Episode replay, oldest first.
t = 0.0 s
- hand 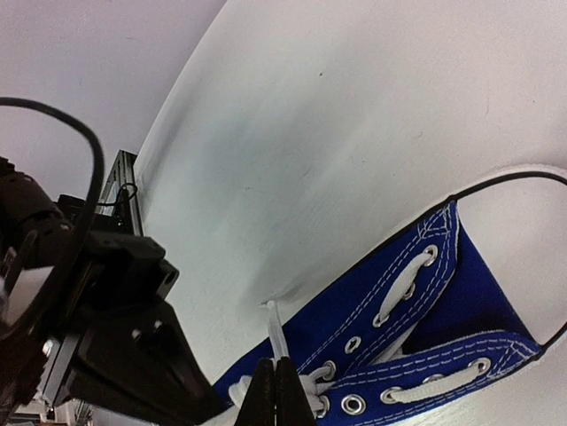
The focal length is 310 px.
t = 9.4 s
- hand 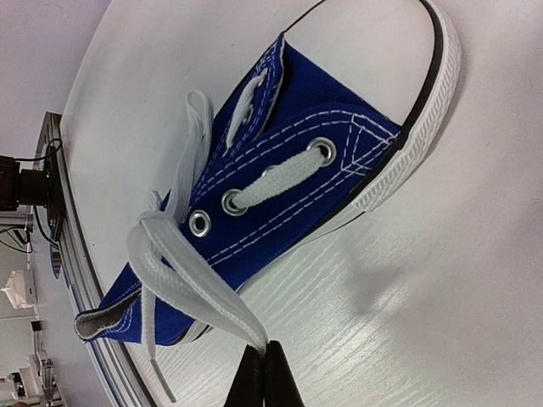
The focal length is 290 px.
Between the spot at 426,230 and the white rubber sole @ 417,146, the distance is 1.5 inches.
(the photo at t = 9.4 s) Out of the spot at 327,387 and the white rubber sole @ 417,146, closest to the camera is the white rubber sole @ 417,146.
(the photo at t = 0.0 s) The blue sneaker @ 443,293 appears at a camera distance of 4.1 inches.
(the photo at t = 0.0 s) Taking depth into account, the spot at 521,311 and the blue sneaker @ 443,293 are 1.3 inches apart.
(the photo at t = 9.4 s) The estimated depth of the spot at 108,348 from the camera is 10.6 inches.
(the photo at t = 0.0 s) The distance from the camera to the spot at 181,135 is 16.5 inches.
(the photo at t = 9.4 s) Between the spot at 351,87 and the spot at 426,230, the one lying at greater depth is the spot at 426,230.
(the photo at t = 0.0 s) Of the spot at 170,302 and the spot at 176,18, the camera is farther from the spot at 176,18.
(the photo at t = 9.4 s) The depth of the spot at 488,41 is 3.5 inches.
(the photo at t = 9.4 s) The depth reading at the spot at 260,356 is 3.3 inches.
